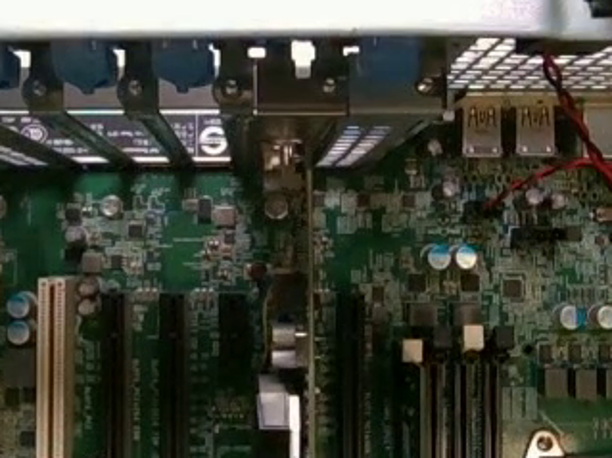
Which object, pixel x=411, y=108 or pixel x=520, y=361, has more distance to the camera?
pixel x=520, y=361
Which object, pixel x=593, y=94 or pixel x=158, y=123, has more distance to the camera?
pixel x=593, y=94
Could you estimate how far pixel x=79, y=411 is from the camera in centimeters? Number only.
26.0
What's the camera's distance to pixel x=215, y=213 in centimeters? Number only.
26.6
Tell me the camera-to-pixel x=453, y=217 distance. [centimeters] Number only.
27.3
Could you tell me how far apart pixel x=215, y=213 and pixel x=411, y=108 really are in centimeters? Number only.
12.0
